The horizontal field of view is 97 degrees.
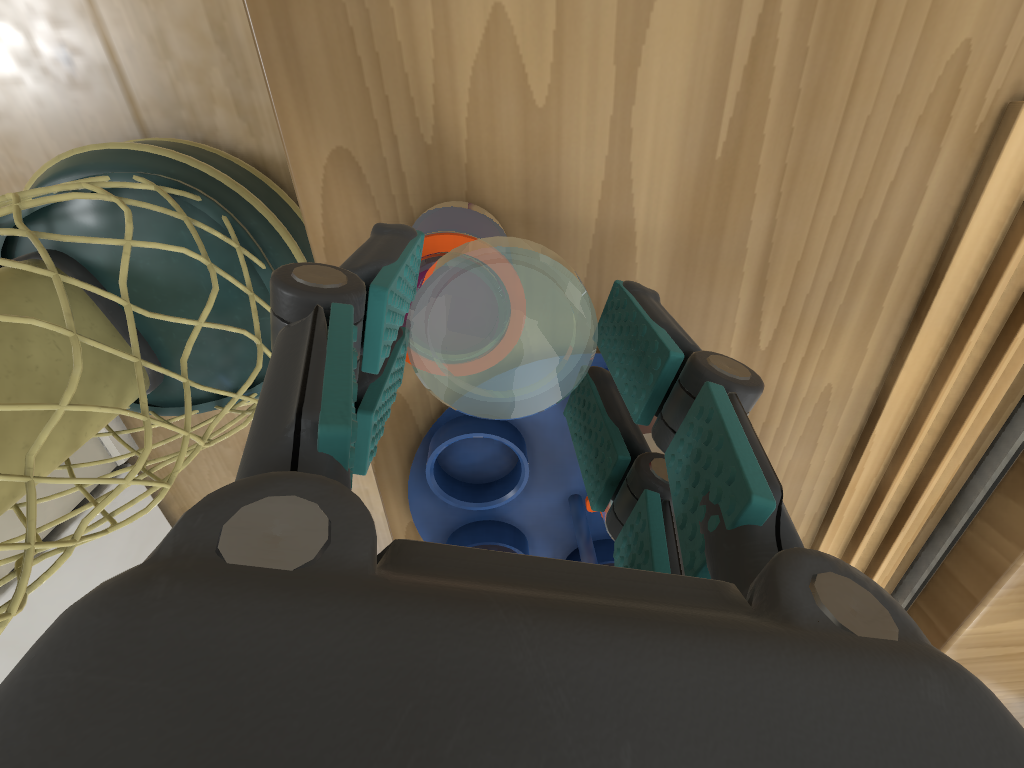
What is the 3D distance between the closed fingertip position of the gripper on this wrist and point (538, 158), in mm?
135

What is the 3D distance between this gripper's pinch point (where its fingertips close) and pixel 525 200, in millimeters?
130

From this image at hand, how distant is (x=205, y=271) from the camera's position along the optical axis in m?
0.849

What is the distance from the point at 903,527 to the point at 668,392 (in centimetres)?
37.8

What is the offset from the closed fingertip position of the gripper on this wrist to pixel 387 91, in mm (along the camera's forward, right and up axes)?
(71, -53, 122)

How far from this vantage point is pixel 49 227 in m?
0.794

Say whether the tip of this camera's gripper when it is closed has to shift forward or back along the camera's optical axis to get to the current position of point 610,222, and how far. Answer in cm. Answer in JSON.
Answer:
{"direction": "forward", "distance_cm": 10.6}

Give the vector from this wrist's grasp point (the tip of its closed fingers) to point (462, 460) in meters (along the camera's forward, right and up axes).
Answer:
(0.177, -0.031, -0.059)

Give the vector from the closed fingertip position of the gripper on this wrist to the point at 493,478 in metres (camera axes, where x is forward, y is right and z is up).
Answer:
(0.187, -0.010, -0.073)

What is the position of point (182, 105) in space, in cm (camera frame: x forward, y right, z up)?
(89.3, -64.9, 54.9)

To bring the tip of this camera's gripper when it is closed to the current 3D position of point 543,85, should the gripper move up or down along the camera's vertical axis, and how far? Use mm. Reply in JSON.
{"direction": "up", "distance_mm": 126}

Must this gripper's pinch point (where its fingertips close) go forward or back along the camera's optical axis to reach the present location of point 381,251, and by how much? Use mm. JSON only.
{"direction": "back", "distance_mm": 29}

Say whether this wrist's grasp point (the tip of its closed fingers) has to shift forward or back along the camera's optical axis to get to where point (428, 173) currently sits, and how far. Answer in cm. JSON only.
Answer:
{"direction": "forward", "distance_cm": 8.9}

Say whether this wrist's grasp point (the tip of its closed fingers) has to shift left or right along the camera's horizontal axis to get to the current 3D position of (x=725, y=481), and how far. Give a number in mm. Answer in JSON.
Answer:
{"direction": "right", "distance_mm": 34}

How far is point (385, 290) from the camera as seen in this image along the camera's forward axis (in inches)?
3.42

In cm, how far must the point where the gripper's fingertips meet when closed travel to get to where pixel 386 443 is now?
19.8

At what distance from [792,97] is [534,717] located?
0.269m

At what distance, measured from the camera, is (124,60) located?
0.851 m

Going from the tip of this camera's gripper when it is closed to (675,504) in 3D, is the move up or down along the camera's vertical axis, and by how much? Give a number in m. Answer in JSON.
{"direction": "down", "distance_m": 0.030}

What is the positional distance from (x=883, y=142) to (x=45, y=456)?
1.052 meters
